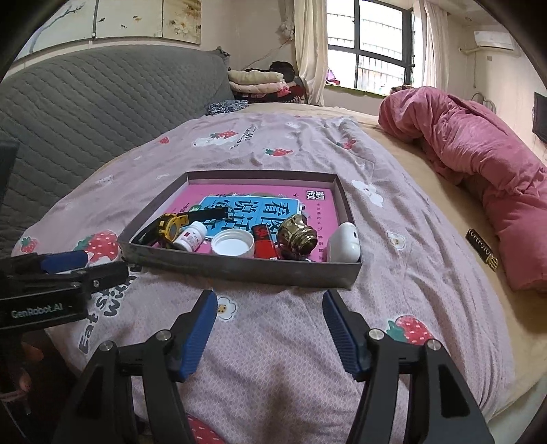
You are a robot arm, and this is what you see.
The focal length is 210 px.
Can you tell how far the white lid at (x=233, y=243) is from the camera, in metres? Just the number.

0.246

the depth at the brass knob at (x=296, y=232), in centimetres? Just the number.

22.2

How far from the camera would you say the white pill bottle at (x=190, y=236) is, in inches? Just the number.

9.3

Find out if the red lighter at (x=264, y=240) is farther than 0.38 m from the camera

No.

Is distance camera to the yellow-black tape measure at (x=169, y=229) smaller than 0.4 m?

Yes.

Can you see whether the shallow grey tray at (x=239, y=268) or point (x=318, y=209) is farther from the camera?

point (x=318, y=209)

